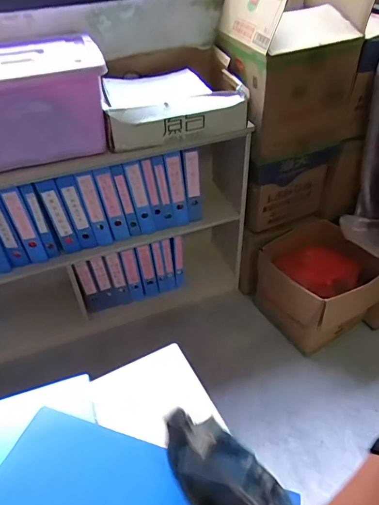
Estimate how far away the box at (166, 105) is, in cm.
120.3
